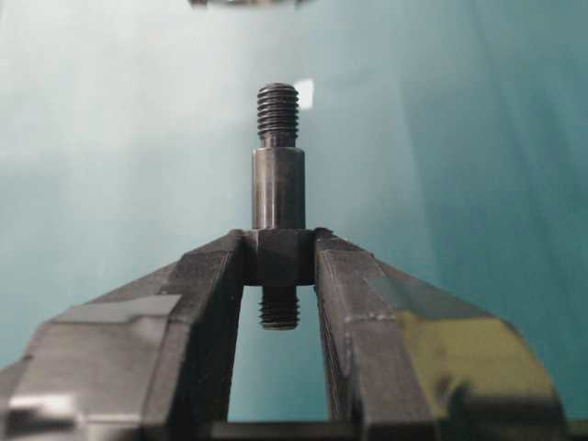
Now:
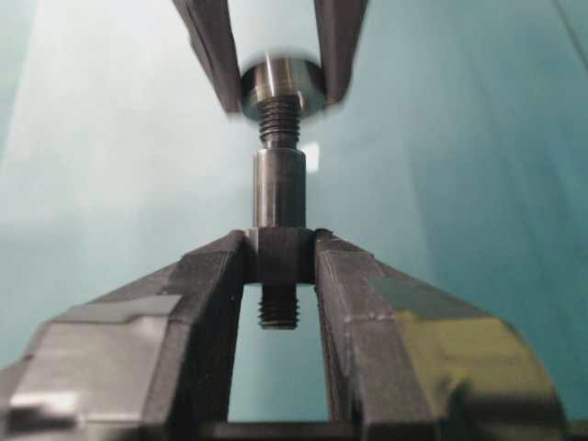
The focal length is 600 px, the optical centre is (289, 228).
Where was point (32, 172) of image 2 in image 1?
[14, 112]
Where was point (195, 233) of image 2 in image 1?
[185, 175]
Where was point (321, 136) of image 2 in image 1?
[314, 70]
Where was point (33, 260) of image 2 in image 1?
[19, 203]
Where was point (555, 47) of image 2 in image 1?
out of view
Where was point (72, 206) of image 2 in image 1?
[57, 147]
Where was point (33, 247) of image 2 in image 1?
[18, 190]
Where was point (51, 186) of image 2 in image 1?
[35, 127]
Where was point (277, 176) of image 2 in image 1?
moved
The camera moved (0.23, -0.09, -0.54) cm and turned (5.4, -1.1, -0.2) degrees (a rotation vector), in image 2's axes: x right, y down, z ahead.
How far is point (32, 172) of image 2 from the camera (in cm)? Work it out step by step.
In image 1: (14, 112)
Lens distortion: small
Without the rotation = (14, 112) rotated by (-5.4, 1.1, 0.2) degrees = (32, 170)
Shift in y = 170 - 172 = -2 px, too small to triangulate
Depth by eye ≈ 33.8 cm
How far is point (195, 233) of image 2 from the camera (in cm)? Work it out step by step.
In image 1: (185, 175)
Lens distortion: small
Without the rotation = (185, 175) rotated by (-5.4, 1.1, 0.2) degrees = (197, 231)
Shift in x = 197 - 195 = 2 px, too small to triangulate
Depth by eye ≈ 30.0 cm
